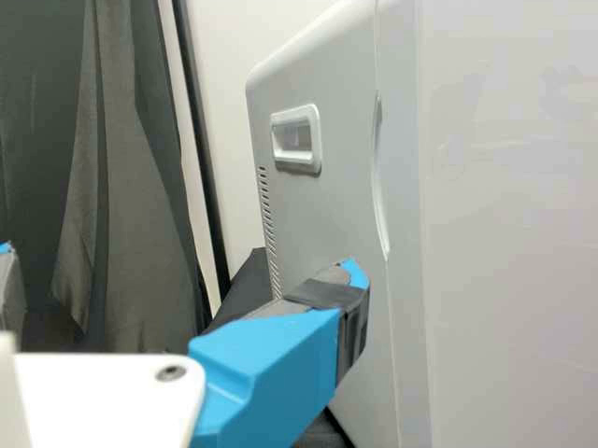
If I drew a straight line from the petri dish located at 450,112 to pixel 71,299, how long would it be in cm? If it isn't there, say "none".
none
